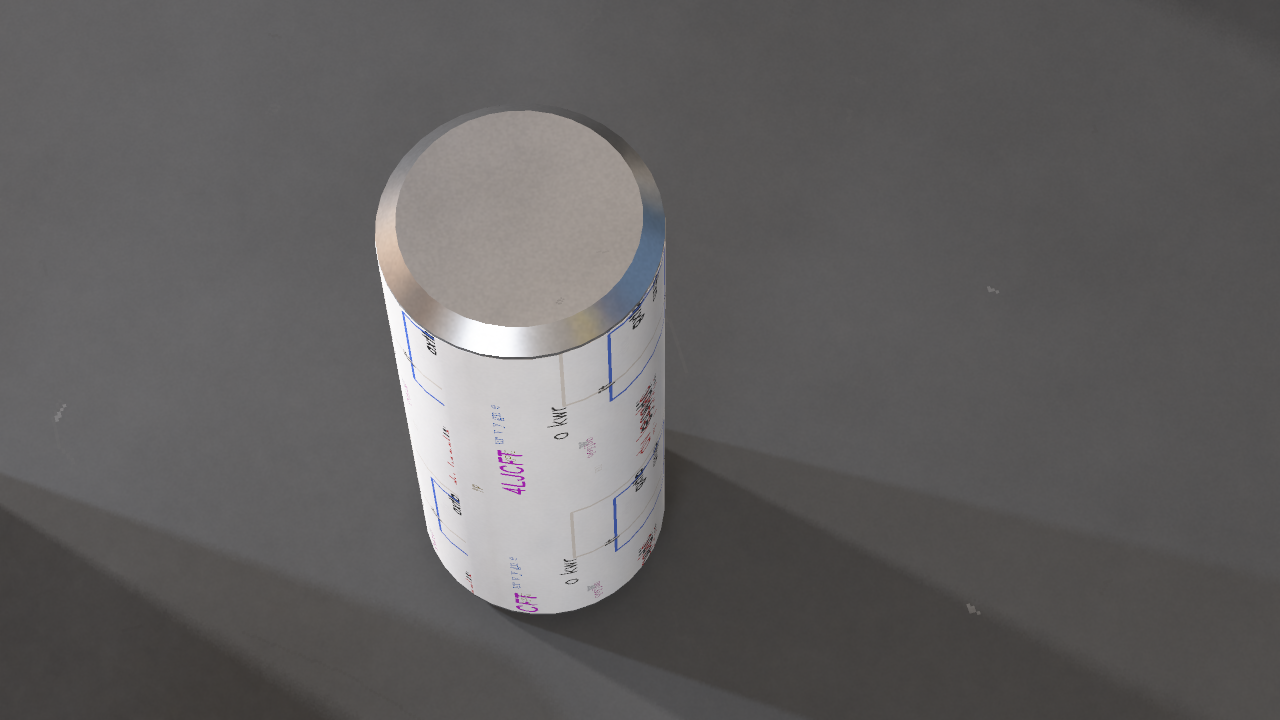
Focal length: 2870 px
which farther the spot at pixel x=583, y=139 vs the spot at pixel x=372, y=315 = the spot at pixel x=372, y=315
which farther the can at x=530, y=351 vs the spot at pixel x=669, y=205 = the spot at pixel x=669, y=205
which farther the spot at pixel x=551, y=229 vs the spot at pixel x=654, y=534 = the spot at pixel x=654, y=534
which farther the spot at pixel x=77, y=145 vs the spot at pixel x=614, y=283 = the spot at pixel x=77, y=145
